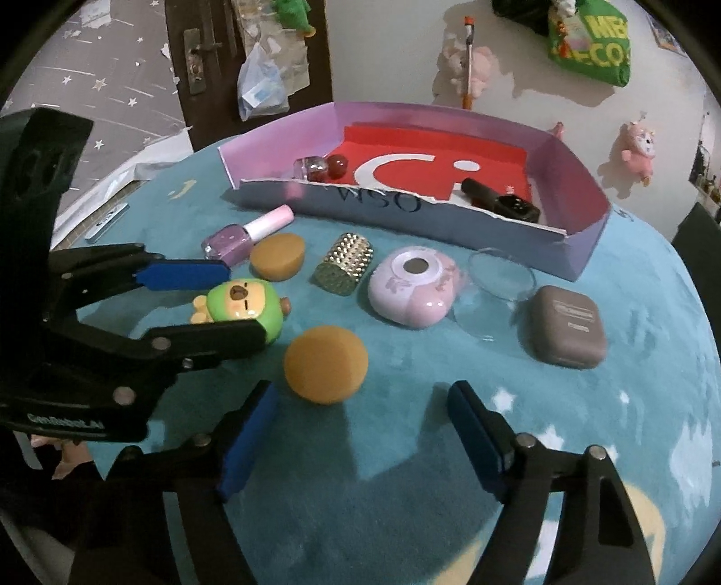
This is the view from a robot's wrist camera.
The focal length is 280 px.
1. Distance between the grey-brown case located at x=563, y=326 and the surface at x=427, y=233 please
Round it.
approximately 0.11m
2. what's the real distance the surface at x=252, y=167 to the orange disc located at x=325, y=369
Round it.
approximately 0.24m
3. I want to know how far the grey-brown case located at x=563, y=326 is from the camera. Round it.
approximately 0.12m
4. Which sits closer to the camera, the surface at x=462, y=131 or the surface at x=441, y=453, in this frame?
the surface at x=441, y=453
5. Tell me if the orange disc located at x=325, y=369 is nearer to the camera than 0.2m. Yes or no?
yes
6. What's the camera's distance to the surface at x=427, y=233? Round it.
approximately 0.19m
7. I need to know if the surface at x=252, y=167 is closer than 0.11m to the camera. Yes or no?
no
